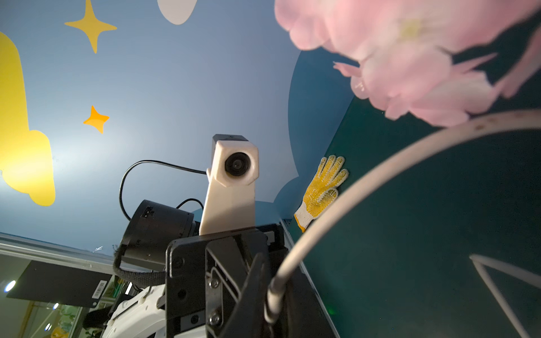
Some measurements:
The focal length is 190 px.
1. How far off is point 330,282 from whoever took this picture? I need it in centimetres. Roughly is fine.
Depth: 42 cm.
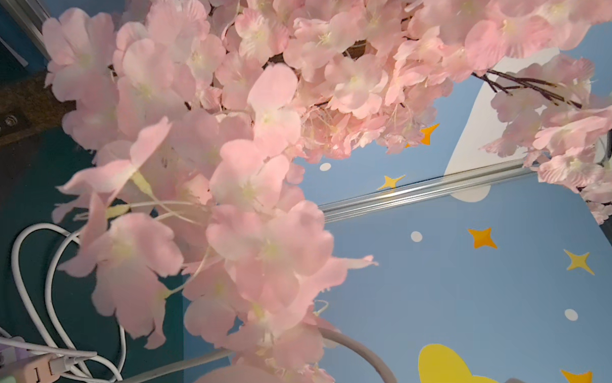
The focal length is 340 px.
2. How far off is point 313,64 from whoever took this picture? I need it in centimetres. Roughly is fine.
Depth: 29 cm.
